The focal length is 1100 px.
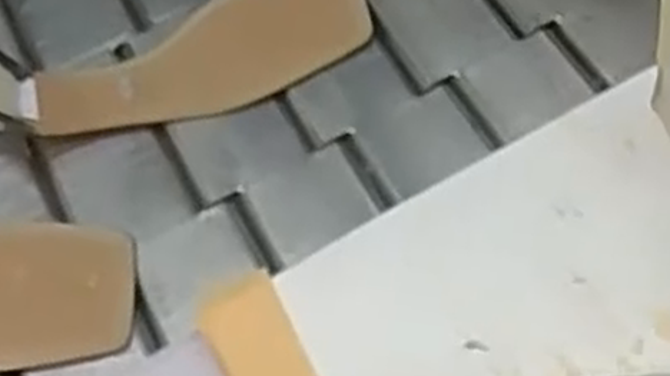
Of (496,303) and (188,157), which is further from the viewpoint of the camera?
(188,157)

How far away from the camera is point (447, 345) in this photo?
1.447ft

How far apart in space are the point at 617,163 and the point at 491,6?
155 millimetres

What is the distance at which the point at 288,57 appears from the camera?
60.1cm

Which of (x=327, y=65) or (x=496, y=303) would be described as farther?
(x=327, y=65)

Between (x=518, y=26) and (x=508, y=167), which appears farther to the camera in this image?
(x=518, y=26)

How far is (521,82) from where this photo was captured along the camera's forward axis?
570 millimetres

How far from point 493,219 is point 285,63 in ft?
0.599

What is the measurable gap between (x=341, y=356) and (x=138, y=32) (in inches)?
10.56

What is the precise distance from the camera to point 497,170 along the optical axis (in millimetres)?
479

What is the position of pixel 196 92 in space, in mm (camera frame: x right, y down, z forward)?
(-74, -52, 600)

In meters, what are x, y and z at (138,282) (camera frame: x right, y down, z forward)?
(-0.094, 0.045, 0.547)

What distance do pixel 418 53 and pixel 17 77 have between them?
8.44 inches

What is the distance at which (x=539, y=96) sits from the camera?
565mm

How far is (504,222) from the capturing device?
0.465 meters

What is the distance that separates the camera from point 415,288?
1.496 ft

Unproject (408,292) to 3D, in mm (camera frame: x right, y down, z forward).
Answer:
(31, 43, 456)

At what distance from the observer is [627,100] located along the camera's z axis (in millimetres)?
484

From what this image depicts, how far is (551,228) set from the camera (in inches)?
18.15

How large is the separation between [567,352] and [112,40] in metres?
0.329

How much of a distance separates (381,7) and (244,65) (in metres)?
0.082
